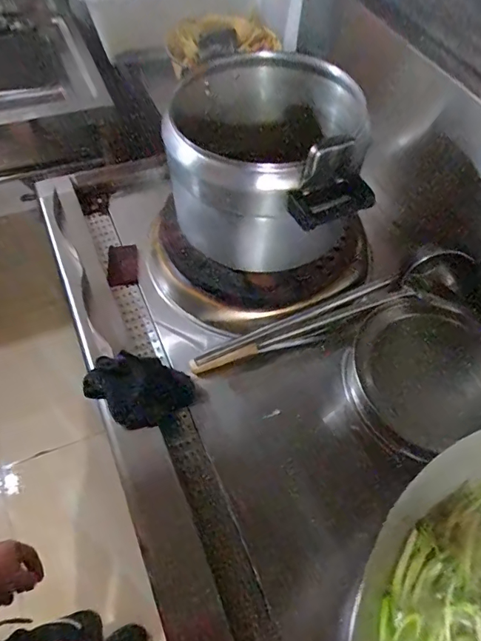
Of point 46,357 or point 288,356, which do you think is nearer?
point 288,356

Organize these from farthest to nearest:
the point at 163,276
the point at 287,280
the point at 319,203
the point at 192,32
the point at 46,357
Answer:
the point at 46,357
the point at 192,32
the point at 163,276
the point at 287,280
the point at 319,203

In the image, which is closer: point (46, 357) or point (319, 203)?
point (319, 203)

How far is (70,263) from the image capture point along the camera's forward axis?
848 mm

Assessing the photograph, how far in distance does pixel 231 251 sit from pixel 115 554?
1121 mm

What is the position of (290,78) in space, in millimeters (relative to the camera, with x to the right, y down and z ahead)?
(98, -472, 886)

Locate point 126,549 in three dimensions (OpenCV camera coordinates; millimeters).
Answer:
(-369, 739, 1462)

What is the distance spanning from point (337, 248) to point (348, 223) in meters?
0.049

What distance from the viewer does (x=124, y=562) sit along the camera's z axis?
145.4cm

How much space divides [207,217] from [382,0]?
0.767 m

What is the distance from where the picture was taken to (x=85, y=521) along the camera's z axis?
1.447 meters

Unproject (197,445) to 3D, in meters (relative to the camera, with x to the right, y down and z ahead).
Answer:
(-0.074, 0.218, 0.787)

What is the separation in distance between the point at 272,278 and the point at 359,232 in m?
0.192

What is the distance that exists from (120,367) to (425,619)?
1.720 ft

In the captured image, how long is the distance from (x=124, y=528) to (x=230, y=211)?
114.6cm

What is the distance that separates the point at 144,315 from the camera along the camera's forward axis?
35.40 inches

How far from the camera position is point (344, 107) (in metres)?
0.809

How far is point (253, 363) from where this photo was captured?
2.769 ft

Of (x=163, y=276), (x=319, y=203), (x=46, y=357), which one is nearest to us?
(x=319, y=203)

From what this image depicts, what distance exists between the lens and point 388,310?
0.896 metres

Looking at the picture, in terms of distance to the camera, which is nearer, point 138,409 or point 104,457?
point 138,409

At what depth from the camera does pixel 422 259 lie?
87.1 cm

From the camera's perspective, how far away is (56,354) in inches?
71.82
